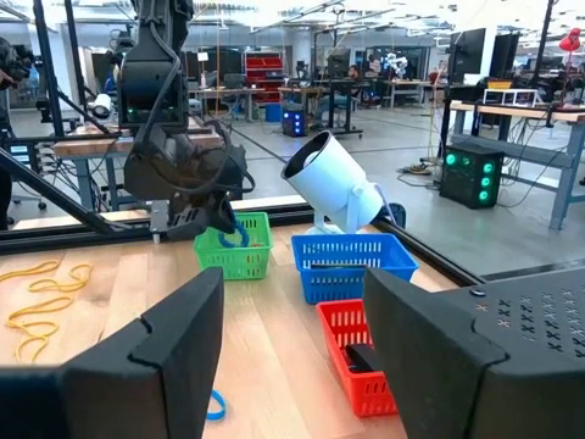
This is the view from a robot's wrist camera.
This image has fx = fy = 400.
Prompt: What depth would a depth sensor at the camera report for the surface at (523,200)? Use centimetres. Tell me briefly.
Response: Close to 364cm.

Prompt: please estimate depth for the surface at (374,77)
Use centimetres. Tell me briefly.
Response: It's 513cm away.

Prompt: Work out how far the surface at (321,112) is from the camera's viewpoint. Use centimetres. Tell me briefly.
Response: It's about 526cm away.

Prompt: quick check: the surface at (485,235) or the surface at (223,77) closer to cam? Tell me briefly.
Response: The surface at (485,235), by the look of it.

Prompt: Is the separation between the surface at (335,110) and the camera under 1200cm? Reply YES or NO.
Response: YES

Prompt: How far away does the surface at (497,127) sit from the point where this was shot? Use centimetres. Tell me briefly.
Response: Estimated at 368cm.

